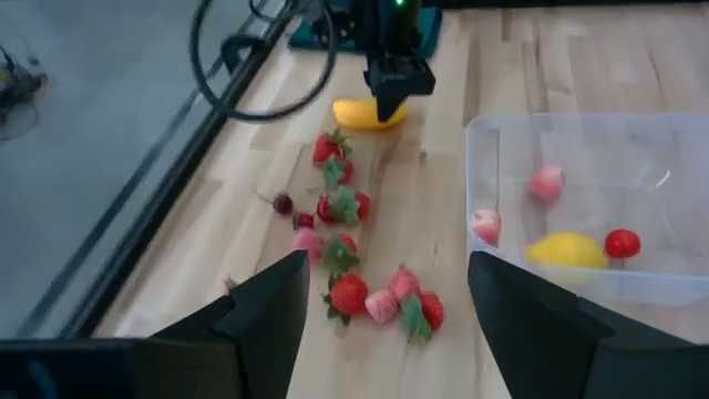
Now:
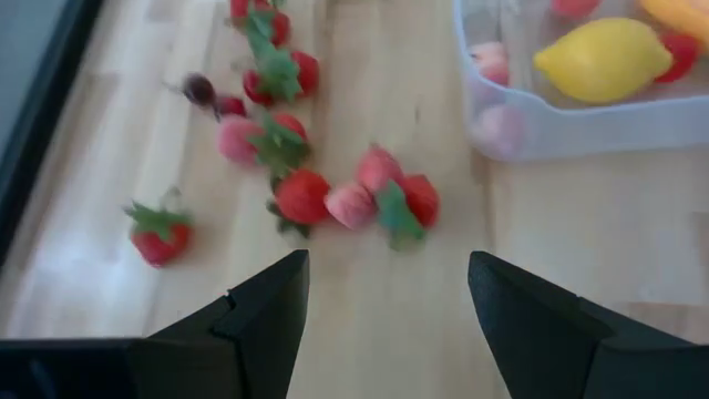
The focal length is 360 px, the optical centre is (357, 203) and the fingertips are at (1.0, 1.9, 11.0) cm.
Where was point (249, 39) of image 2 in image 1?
[325, 176]
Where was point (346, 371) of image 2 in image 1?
out of view
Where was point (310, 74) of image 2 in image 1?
[364, 209]
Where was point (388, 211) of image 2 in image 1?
[408, 314]
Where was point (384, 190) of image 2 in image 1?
[407, 299]
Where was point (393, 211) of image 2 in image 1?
[412, 315]
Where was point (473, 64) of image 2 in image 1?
[475, 224]
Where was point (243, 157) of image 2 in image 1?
[312, 260]
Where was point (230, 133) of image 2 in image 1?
[305, 241]
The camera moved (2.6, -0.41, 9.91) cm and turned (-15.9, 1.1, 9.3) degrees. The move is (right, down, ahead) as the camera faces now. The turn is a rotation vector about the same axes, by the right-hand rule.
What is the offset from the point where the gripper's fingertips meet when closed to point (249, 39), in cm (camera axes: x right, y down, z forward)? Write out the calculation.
Match in image 1: (325, 176)
Lens distortion: small
Without the rotation = (325, 176) rotated by (15.9, -1.1, -9.3) degrees = (303, 78)
Disparity in x = 303 − 249 = 54 px
Pixels from centre = 303 − 357 = -54 px
Depth = (focal length × move right − pixels from centre × move ahead) ÷ disparity = (360 × 2.6 − (-54) × 9.91) ÷ 54 = (936 − (-535.14)) ÷ 54 = 1471.14 ÷ 54 = 27.2 cm
Right of the camera = (x − centre x) × depth ÷ focal length = (249 − 357) × 27.2 ÷ 360 = -8.2 cm
Down from the camera = (y − centre y) × depth ÷ focal length = (39 − 203) × 27.2 ÷ 360 = -12.4 cm
Offset = (right, down, depth) − fingertips = (-8.2, -12.4, 27.2) − (1.0, 1.9, 11.0) = (-9.2, -14.3, 16.2) cm
Would closing now pinch that exact spot? no
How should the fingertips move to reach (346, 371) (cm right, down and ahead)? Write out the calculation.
Match in image 1: out of view, so can't triangulate
Estimated depth ≈ 19.6 cm
Right of the camera = (x − centre x) × depth ÷ focal length = (346 − 357) × 19.6 ÷ 360 = -0.6 cm
Down from the camera = (y − centre y) × depth ÷ focal length = (371 − 203) × 19.6 ÷ 360 = 9.1 cm
Offset = (right, down, depth) − fingertips = (-0.6, 9.1, 19.6) − (1.0, 1.9, 11.0) = (-1.6, 7.2, 8.6) cm
Would closing now pinch that exact spot? no
